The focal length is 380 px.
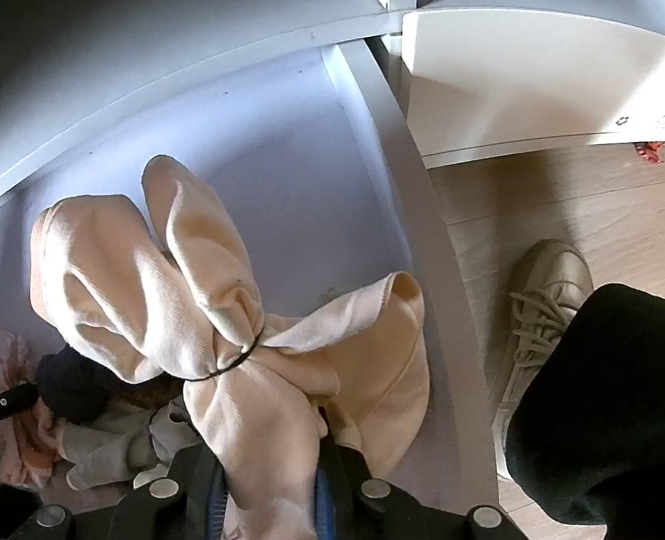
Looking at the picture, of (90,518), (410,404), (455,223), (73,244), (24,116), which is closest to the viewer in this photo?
(90,518)

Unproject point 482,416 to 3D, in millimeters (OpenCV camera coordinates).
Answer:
(70, 63, 150)

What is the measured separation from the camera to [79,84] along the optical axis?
173 mm

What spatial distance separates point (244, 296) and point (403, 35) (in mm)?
168

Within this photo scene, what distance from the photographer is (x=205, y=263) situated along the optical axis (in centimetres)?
9.0

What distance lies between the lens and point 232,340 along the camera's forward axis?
0.296 feet

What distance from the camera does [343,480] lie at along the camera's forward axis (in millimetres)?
79

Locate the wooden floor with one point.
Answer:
(611, 209)

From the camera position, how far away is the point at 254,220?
0.234 meters

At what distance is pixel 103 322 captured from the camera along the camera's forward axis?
86mm

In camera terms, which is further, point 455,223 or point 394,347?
point 455,223

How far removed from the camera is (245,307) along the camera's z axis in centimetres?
9.4

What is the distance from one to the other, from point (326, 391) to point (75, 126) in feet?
0.661

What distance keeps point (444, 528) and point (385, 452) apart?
1.68 inches

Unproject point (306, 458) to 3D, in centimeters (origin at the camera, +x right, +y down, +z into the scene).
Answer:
(-0.5, 4.7, 8.5)

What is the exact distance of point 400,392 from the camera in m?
0.112

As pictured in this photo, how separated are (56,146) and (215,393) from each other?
19.7cm
